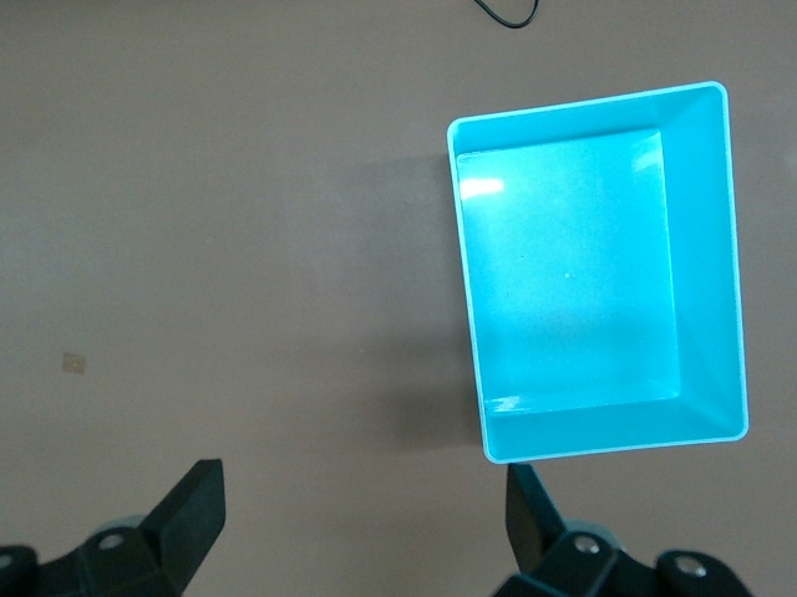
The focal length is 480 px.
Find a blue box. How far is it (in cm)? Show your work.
Pixel: (711, 249)
Edge pixels: (585, 102), (624, 449)
Size in pixels = √((624 - 585)² + (449 - 102)²) = 349 px
True size ≈ 31.8 cm
Depth = focal length × true size / size in pixels = 480 × 31.8 / 349 = 43.7 cm
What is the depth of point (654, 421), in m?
0.483
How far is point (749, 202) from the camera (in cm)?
50.8
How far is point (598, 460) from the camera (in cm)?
54.6
